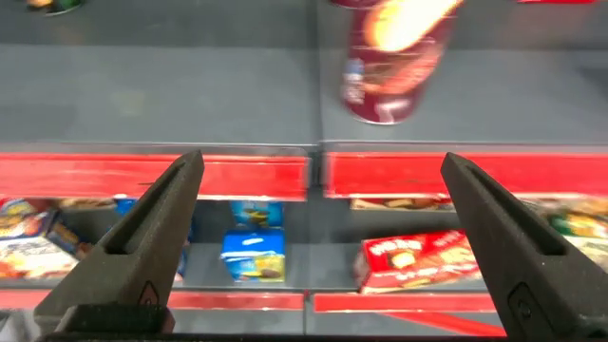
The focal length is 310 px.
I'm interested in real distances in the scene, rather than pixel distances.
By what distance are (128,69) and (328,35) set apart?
212mm

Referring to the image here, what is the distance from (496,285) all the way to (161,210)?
99mm

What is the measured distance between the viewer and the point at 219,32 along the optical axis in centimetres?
35.1

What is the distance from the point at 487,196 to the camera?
0.097 metres

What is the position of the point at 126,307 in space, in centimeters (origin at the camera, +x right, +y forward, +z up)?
(-3.5, 6.1, -2.7)

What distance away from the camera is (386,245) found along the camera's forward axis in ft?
1.569

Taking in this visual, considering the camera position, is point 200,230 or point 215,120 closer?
point 215,120

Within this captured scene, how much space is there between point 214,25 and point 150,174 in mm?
211

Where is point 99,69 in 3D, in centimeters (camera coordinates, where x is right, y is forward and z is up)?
(-20.3, 30.6, 10.0)

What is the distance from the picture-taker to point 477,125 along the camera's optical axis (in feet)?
0.812

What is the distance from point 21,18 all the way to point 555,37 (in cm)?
58.8

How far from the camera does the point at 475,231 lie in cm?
10.1

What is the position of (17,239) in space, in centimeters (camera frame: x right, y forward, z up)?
(-41.6, 44.6, -10.2)

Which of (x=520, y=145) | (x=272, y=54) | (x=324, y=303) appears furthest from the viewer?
(x=324, y=303)

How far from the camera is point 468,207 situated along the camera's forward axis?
0.105m

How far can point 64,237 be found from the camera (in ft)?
1.590

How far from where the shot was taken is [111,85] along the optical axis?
11.53 inches

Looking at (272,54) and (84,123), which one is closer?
(84,123)

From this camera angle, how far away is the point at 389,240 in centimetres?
48.3

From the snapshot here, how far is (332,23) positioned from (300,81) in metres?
0.118

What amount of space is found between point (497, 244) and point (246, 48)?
30.9 cm

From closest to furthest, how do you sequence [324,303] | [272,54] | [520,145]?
[520,145] → [272,54] → [324,303]
